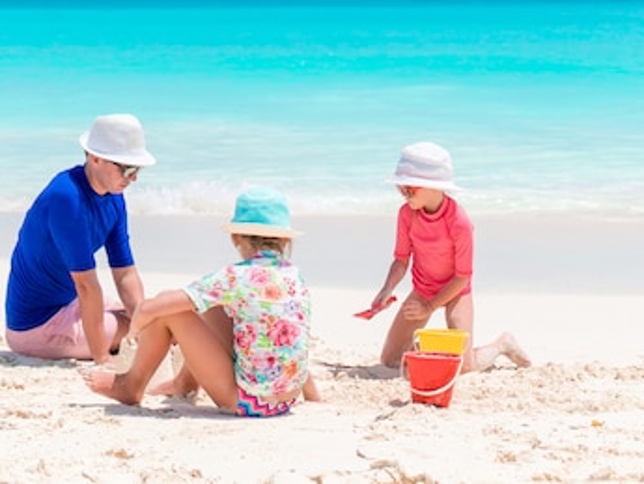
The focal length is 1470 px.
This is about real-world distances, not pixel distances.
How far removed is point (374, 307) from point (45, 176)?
7.37m

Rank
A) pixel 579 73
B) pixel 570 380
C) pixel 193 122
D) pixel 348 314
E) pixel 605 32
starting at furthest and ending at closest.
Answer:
pixel 605 32 > pixel 579 73 > pixel 193 122 > pixel 348 314 > pixel 570 380

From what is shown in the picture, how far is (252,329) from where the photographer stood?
4498 millimetres

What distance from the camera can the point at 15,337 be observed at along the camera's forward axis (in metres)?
5.77

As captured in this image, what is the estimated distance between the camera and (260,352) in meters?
4.52

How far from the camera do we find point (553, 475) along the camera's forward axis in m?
3.91

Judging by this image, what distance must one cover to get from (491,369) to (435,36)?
1031 inches

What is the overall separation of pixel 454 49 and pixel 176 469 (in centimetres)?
2357

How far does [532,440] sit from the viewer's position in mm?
4239

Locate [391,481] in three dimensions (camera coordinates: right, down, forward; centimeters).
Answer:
(18, 62, 382)

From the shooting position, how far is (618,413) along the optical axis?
4722 millimetres

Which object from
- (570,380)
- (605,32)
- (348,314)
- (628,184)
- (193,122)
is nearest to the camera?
(570,380)

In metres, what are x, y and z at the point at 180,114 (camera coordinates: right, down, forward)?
(-1.62, -1.45, 16.98)

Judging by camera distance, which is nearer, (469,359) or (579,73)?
(469,359)

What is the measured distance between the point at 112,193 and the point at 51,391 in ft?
2.65

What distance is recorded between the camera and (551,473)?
3936mm

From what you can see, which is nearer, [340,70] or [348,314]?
[348,314]

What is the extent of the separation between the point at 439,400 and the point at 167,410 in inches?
34.3

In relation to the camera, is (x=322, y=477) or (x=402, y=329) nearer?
(x=322, y=477)

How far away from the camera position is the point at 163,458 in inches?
158

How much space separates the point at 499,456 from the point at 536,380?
52.4 inches

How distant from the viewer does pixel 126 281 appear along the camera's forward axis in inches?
224

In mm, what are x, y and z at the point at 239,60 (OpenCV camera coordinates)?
(-1366, -3017, 24668)
